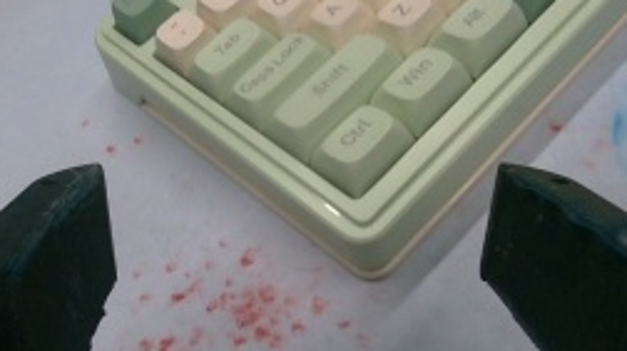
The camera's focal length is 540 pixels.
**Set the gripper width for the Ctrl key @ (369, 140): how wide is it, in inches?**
~0.9 inches

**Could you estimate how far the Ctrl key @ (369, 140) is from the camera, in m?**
~0.136 metres

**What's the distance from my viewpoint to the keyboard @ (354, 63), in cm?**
~14.9 centimetres

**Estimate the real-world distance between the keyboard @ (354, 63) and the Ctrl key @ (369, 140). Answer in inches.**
~1.1 inches

